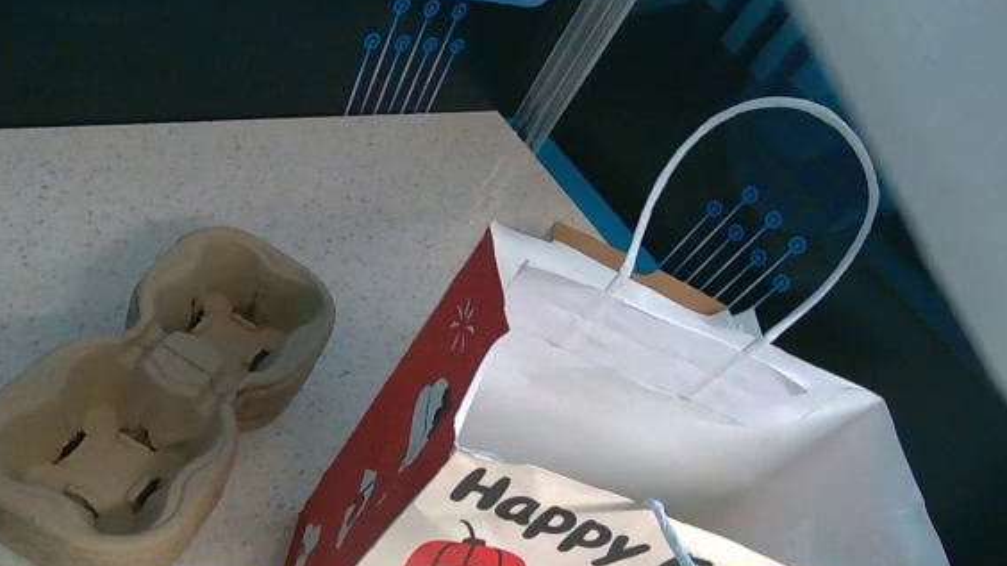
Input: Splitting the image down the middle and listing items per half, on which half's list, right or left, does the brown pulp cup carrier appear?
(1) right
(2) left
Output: 2
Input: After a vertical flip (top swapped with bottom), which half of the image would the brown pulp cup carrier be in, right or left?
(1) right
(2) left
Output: 2
